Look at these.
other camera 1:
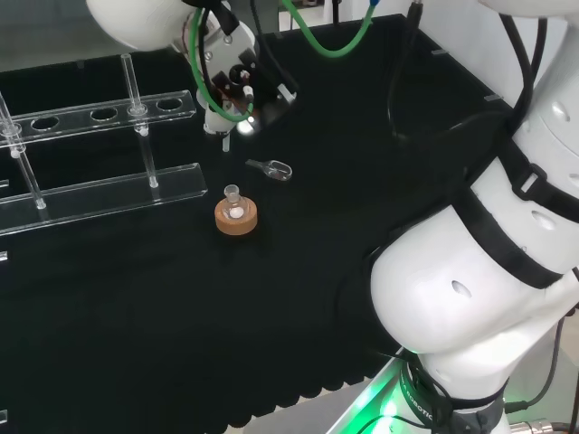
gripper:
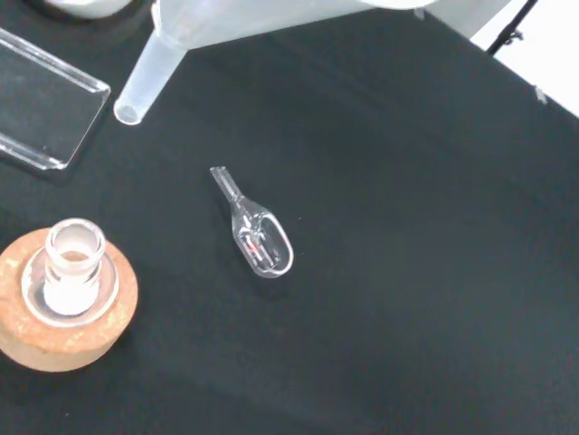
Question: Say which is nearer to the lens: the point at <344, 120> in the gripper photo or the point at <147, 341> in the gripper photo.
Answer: point at <147, 341> in the gripper photo

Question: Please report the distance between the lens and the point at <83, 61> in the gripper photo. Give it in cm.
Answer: 45.3

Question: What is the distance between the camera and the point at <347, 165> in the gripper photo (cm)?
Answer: 57.6

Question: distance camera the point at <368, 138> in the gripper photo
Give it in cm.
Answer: 62.5

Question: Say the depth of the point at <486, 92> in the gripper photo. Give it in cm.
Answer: 88.1

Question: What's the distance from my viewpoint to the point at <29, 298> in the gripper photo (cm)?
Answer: 28.3

